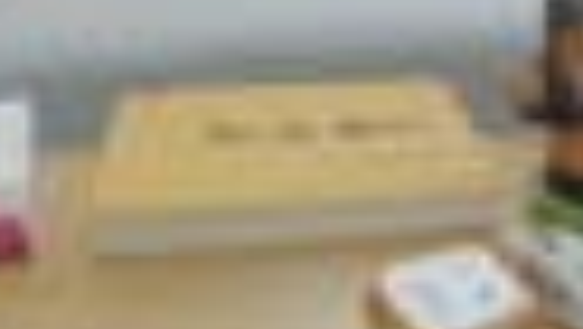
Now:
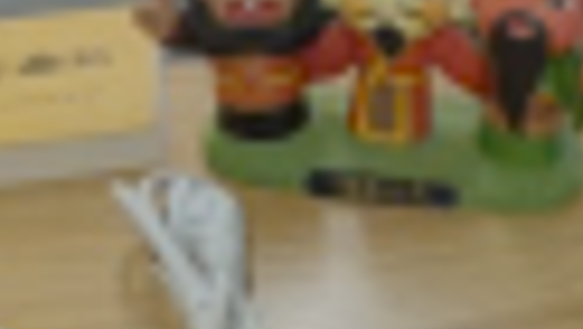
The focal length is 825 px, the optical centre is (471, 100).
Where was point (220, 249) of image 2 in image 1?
out of view
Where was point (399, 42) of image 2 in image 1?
out of view
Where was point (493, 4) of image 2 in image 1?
out of view
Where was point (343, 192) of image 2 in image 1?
out of view
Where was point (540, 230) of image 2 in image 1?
out of view
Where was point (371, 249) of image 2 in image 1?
out of view
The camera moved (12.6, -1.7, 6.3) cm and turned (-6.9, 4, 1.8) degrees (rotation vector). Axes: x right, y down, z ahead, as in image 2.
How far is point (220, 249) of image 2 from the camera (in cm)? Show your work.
In image 1: out of view, so can't triangulate
Estimated depth ≈ 27.8 cm
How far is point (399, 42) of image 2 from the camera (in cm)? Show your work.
In image 1: out of view, so can't triangulate
Estimated depth ≈ 33.2 cm
